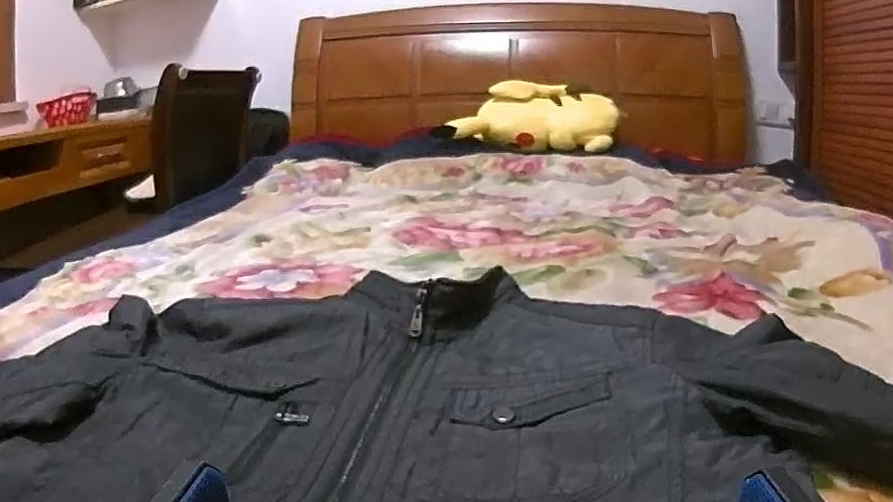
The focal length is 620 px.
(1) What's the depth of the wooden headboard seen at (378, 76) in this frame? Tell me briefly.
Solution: About 1.91m.
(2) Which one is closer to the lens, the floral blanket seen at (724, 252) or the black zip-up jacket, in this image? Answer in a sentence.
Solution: The black zip-up jacket is closer to the camera.
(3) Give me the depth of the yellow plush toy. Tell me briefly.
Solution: Maybe 1.67m.
